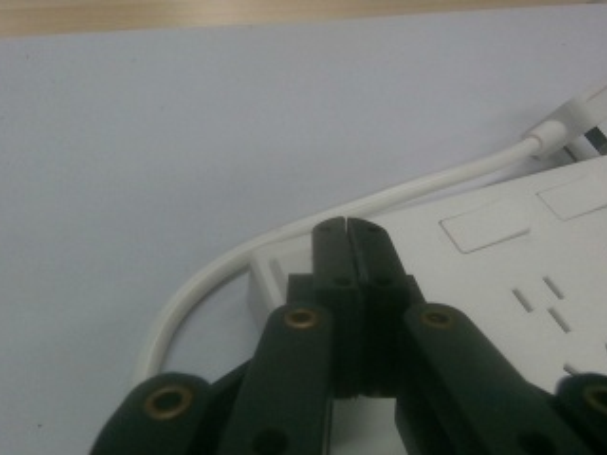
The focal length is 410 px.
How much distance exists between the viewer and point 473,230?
0.136 m

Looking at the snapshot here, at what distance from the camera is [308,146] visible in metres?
0.191

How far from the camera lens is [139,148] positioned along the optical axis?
0.178 meters

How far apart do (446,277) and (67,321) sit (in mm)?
115

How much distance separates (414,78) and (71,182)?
0.184 metres

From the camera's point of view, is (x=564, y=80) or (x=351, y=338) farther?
(x=564, y=80)

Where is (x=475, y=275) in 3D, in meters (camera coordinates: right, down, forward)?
(0.046, 0.013, 0.111)

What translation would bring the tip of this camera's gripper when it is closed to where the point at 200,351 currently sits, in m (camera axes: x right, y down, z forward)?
(-0.042, 0.031, 0.013)

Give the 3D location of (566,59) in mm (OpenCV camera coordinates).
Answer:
(173, -111, 268)

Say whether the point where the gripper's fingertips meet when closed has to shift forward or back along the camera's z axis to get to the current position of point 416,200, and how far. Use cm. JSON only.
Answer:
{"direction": "forward", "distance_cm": 5.3}

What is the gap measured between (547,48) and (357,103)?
0.522 feet

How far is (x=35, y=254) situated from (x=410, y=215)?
0.130 metres

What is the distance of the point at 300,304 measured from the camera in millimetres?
76

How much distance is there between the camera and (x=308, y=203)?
17.0 cm

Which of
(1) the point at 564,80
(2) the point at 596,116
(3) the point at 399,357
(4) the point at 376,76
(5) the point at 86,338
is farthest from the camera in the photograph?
(1) the point at 564,80

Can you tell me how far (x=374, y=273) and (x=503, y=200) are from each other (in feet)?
0.290

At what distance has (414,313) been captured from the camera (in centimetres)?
7.3

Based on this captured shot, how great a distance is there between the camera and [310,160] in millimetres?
185

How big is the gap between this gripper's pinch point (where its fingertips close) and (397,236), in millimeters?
26

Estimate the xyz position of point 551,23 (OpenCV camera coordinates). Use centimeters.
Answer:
(18.1, -14.9, 29.8)

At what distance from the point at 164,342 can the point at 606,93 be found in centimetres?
21.0

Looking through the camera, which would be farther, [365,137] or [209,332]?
[365,137]

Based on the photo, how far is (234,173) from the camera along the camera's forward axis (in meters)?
0.175

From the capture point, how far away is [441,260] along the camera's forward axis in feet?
0.385

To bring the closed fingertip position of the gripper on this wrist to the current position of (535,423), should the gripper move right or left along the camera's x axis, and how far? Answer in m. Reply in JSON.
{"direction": "right", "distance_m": 0.018}

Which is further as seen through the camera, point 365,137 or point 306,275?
point 365,137

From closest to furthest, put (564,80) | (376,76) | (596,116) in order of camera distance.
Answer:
1. (596,116)
2. (376,76)
3. (564,80)
